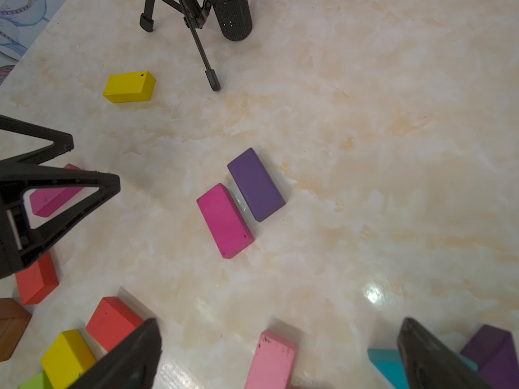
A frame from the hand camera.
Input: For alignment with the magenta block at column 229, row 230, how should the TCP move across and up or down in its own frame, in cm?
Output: Aligning the claw with the magenta block at column 229, row 230 in the gripper frame takes 4.4 cm left and 3.2 cm down.
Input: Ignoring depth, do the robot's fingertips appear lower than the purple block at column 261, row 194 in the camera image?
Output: Yes.
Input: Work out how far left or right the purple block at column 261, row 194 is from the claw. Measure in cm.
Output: Something like 1.7 cm left.
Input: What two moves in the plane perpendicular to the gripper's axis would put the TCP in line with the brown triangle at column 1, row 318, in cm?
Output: The gripper should go 27.0 cm left and 11.7 cm down.
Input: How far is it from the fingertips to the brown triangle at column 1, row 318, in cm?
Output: It measures 31.0 cm.
